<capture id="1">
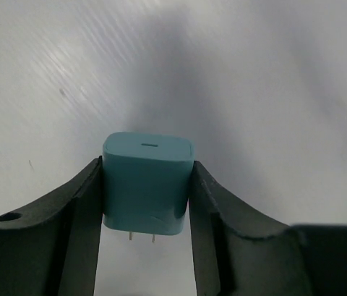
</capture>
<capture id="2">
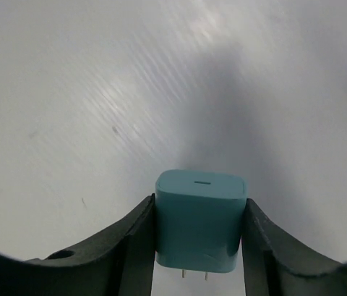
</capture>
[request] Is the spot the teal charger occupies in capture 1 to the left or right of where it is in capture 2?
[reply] Left
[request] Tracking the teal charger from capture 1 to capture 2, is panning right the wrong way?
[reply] No
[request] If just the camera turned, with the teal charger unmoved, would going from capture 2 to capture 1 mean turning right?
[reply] Yes
